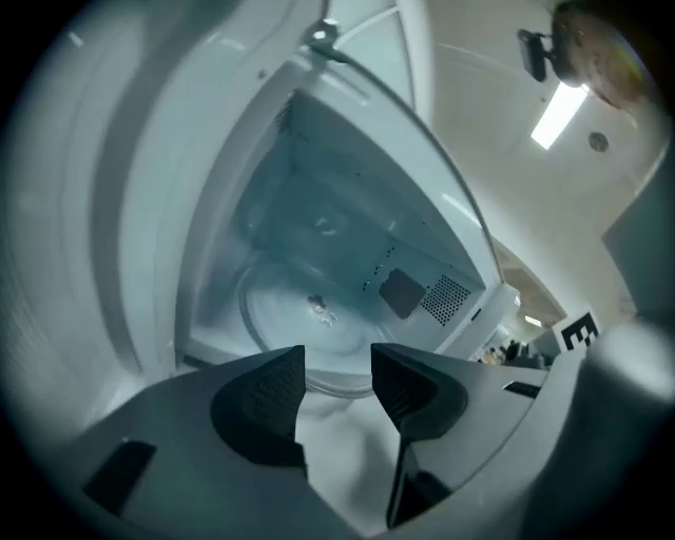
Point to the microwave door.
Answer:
[115,211]

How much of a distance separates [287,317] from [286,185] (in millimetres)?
248

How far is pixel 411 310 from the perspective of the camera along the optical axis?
0.262m

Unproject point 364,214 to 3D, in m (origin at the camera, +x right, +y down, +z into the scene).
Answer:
(0.055, -0.121, 0.345)

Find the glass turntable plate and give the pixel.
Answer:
(305,307)

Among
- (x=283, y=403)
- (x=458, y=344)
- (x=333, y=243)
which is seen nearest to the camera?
(x=283, y=403)

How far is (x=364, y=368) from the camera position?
0.187 m

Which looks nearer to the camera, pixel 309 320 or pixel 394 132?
pixel 394 132

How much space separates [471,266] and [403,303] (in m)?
0.150

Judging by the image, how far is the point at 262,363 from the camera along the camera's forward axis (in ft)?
0.209

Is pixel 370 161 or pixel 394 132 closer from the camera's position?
pixel 394 132

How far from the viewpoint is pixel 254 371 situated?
0.056 meters

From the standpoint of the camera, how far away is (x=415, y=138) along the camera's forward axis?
0.252 feet

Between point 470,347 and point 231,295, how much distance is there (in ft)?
1.165

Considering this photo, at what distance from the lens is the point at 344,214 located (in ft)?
1.119

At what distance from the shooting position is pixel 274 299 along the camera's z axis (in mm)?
214

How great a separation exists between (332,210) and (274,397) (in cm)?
32.9

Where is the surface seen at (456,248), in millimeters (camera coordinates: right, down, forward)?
(122, -21, 146)

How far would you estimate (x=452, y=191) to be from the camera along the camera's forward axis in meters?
0.100
